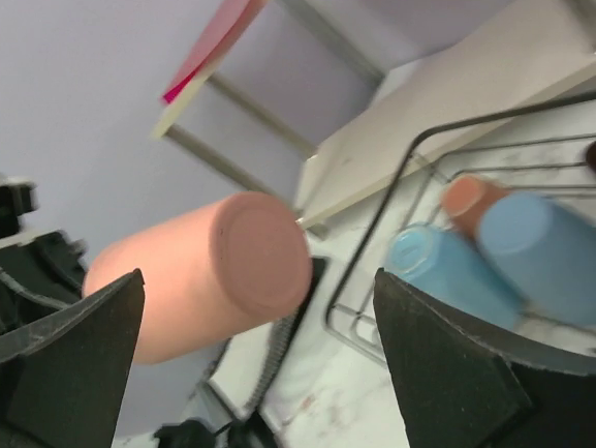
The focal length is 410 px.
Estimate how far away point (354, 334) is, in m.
0.542
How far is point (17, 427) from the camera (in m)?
0.073
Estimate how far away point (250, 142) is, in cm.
82.4
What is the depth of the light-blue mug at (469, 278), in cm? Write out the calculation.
Actual span ~ 12.4 cm
Edges: (394, 238), (522, 306)
Span in pixels = sqrt((522 - 394)**2 + (306 - 238)**2) = 145 px
Depth = focal length * actual span / span in pixels = 410 * 12.4 / 145 = 35.1 cm
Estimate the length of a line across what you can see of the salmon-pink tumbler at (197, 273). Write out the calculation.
Actual span ~ 6.2 cm
Edges: (176, 218), (223, 339)
Span in pixels = sqrt((223 - 176)**2 + (339 - 218)**2) = 130 px
